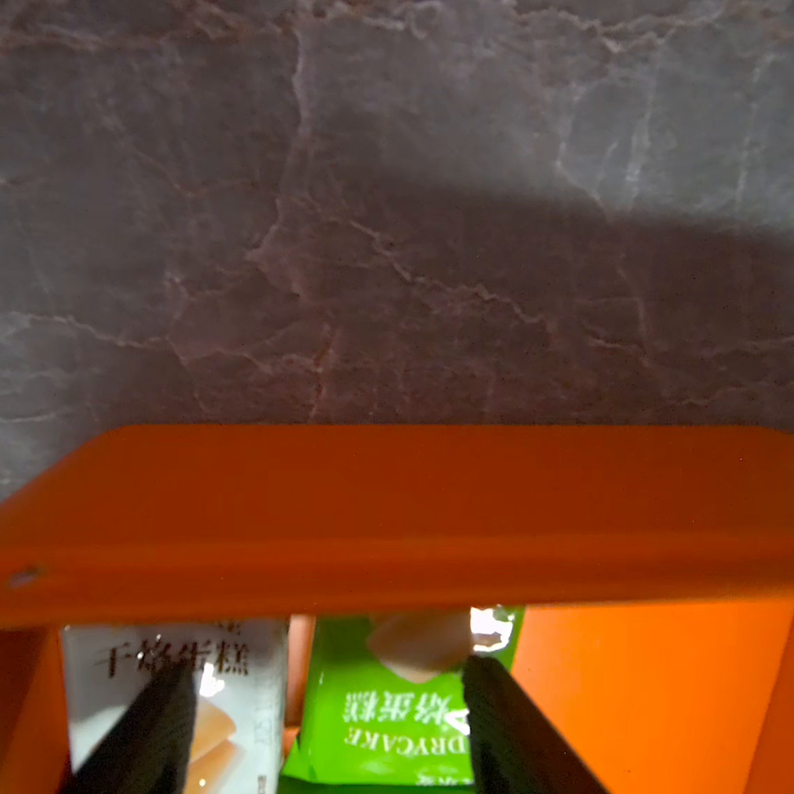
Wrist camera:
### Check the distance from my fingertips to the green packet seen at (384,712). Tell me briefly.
The gap from the gripper tips to the green packet seen at (384,712) is around 16mm.

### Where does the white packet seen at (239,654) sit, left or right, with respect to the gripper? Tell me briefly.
Horizontally, the white packet seen at (239,654) is offset from the gripper to the left.

